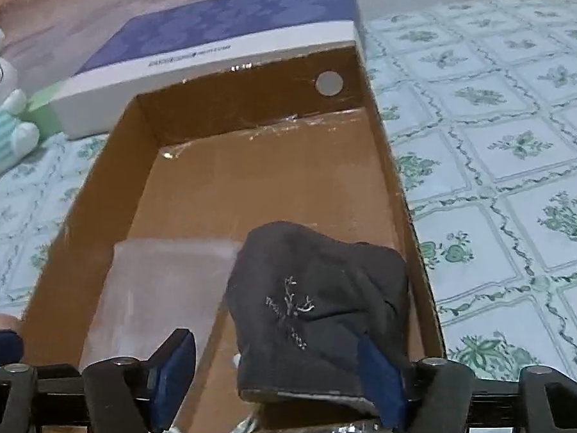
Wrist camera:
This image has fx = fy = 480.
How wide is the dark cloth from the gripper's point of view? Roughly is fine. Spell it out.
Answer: nine centimetres
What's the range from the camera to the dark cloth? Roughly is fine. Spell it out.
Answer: twenty-three centimetres
